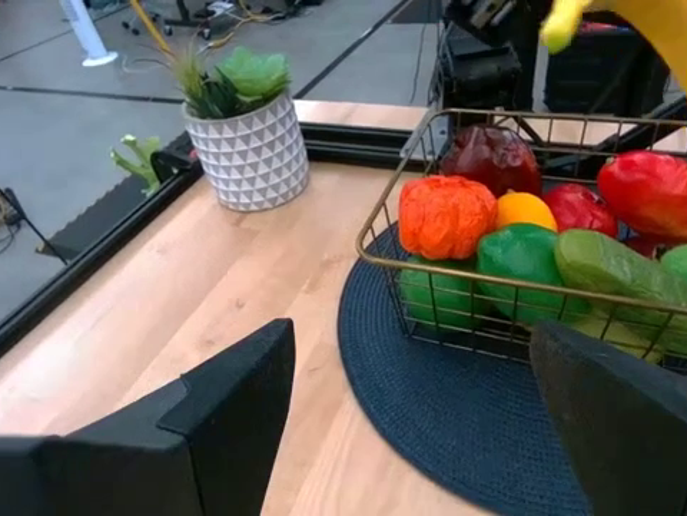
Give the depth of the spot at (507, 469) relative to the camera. Around 0.31 metres
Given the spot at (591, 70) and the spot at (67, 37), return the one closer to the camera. The spot at (591, 70)
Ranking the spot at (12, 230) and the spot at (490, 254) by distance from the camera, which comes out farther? The spot at (12, 230)
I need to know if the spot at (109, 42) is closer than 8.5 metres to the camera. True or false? True
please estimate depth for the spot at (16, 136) Around 3.14 metres
